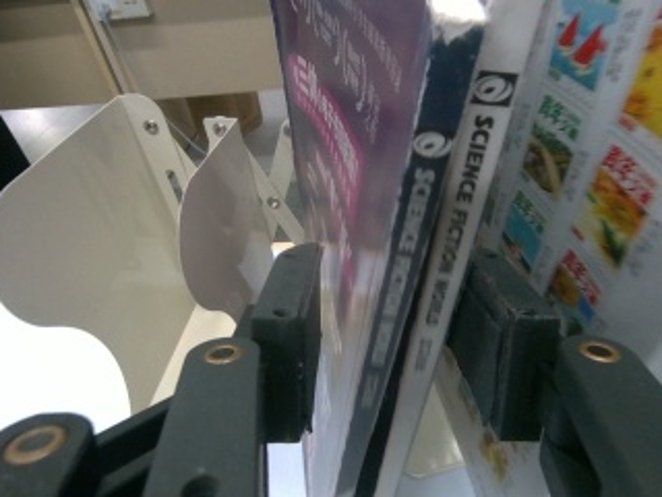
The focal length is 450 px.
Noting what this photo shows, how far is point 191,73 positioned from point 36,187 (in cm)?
140.1

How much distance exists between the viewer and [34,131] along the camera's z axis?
2.22 metres

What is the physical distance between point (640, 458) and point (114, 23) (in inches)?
64.97

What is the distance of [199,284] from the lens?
0.24m

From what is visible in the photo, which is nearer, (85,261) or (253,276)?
(85,261)

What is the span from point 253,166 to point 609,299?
0.735ft

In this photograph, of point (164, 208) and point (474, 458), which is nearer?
point (474, 458)

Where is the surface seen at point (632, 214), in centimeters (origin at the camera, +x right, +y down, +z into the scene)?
(7.5, -0.8, 10.9)

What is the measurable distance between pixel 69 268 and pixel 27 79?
1641 millimetres

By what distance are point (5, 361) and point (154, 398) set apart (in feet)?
0.46

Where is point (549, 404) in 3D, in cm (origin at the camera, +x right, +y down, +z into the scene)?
(3.5, 2.5, 7.0)

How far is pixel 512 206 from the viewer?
168 mm

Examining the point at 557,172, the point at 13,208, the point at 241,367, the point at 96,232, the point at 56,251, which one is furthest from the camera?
the point at 96,232

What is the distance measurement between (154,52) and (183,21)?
15.1 cm

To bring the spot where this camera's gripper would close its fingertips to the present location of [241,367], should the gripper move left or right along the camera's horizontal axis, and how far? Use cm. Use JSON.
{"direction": "left", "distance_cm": 2.5}

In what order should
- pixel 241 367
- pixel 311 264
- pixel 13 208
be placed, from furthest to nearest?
pixel 13 208
pixel 311 264
pixel 241 367

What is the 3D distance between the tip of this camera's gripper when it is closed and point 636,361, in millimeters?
58

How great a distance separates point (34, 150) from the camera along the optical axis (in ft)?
6.84

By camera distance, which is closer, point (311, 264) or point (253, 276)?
point (311, 264)

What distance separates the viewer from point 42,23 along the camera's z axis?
138.1cm

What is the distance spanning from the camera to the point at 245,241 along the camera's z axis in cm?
29.2

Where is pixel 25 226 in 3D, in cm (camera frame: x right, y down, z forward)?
(-14.3, -1.0, 21.5)

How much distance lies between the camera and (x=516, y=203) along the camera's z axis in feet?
0.54

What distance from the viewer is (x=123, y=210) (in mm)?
285

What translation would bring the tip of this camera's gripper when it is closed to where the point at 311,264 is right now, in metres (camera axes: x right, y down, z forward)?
(-0.016, -0.004, -0.019)

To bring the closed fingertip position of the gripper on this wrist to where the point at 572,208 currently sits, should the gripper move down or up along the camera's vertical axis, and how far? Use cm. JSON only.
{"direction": "up", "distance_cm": 1.9}

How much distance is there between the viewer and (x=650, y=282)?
10.5 cm
